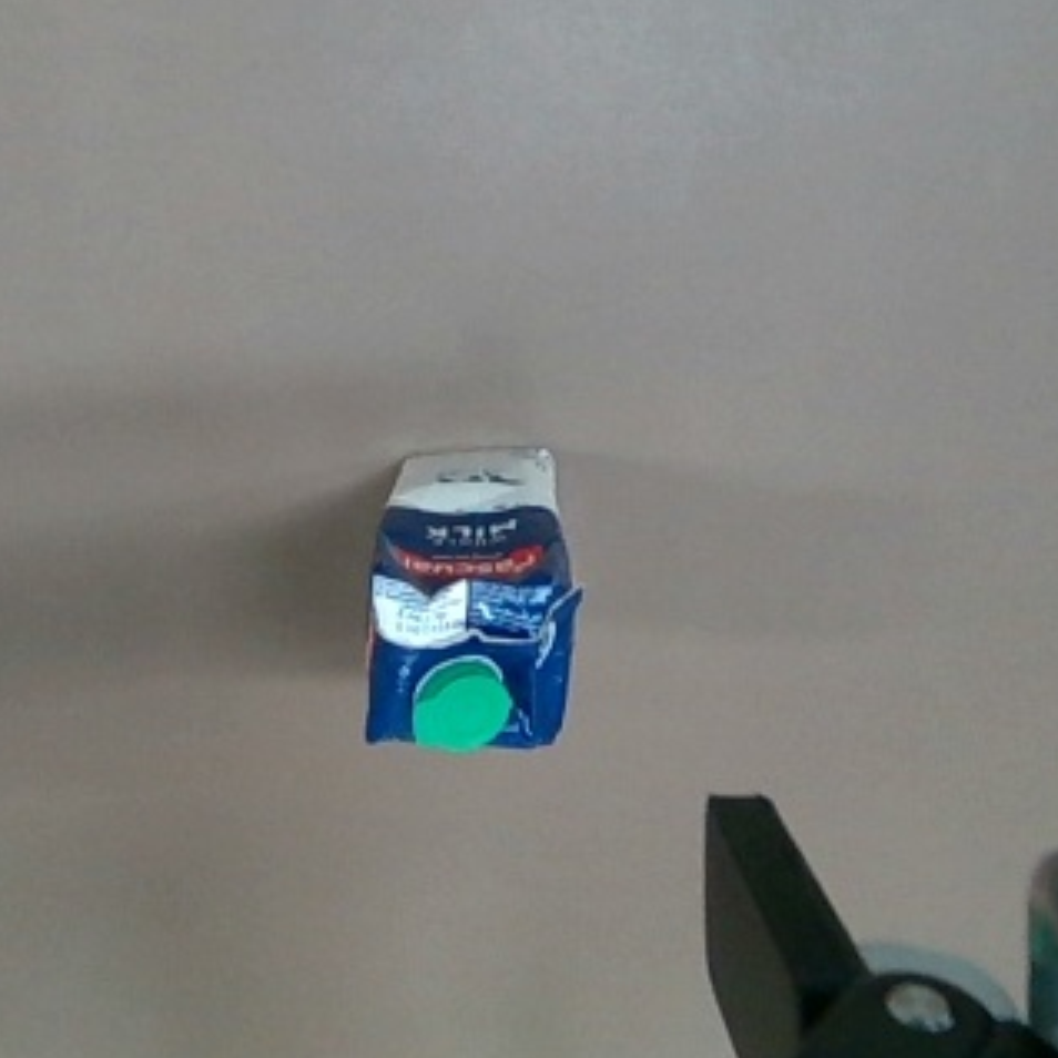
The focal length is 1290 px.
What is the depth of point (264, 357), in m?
0.617
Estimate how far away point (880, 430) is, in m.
0.616
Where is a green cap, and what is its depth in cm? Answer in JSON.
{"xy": [457, 713], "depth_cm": 45.1}
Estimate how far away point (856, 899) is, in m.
0.650
